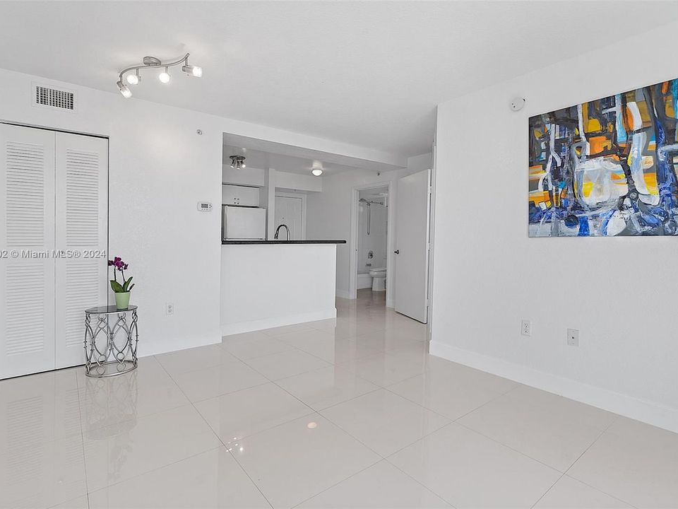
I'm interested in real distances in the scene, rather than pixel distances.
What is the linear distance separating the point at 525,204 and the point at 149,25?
9.51 feet

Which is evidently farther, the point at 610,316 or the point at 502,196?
the point at 502,196

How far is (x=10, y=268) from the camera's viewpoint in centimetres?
299

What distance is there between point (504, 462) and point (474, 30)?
8.11 ft

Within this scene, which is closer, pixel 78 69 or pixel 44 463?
pixel 44 463

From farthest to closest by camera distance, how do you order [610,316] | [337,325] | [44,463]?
[337,325]
[610,316]
[44,463]

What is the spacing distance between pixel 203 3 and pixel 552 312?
121 inches

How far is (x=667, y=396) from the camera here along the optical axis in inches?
92.2

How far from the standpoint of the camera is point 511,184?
3.11m

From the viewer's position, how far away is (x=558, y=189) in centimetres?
282

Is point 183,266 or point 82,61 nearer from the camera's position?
point 82,61

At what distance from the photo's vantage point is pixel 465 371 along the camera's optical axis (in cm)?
329

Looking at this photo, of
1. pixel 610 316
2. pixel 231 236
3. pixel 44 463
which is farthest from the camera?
pixel 231 236

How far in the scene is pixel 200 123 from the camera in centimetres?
390

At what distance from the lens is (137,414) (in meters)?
2.41

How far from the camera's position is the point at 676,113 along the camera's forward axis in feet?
7.53

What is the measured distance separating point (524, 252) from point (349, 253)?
4270mm

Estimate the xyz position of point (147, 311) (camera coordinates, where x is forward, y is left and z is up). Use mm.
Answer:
(3644, 1830, -545)

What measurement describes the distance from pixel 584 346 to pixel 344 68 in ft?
8.72

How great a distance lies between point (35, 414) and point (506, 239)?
356 cm

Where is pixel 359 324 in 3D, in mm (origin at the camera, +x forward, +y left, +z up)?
(5113, -267, -929)

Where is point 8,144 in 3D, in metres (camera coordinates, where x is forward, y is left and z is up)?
(2.98, 2.60, 0.86)

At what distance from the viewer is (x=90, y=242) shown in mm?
3346
